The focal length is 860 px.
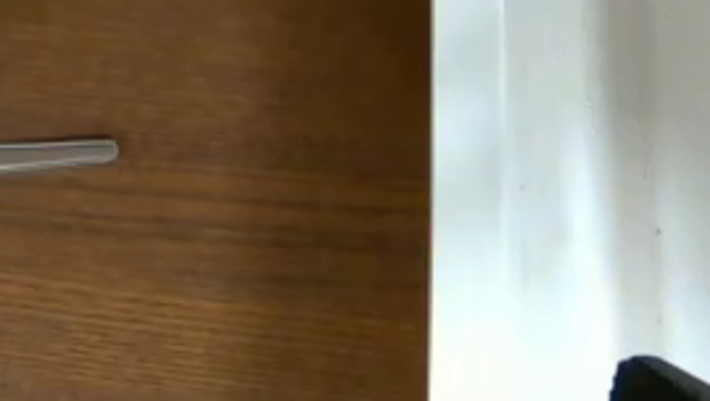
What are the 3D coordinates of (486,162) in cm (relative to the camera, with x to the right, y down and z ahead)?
(2.9, -0.9, 20.6)

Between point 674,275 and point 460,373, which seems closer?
point 460,373

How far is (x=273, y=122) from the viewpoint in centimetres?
24.8

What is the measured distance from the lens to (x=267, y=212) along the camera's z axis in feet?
0.80

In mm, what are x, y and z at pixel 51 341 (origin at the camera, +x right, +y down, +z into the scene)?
(-82, 39, 228)

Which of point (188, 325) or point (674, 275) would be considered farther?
point (674, 275)

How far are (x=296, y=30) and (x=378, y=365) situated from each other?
0.10m

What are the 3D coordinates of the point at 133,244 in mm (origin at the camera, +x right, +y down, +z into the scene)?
(-62, 12, 236)

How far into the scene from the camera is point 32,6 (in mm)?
240

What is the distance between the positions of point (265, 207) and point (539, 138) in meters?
0.08

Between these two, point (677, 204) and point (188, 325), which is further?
point (677, 204)

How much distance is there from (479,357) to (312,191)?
7.1 cm

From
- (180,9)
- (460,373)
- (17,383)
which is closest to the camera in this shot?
(460,373)

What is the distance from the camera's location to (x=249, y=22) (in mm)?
251

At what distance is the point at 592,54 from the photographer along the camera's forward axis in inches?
10.53

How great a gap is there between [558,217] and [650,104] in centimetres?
4.5

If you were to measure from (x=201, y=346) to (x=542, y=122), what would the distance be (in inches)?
4.62

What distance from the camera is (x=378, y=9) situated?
0.26m

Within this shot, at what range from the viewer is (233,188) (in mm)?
243

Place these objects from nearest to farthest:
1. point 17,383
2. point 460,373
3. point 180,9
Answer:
point 460,373
point 17,383
point 180,9

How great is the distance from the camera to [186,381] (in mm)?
234

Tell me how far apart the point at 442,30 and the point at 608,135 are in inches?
3.11

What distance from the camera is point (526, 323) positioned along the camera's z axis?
252 mm
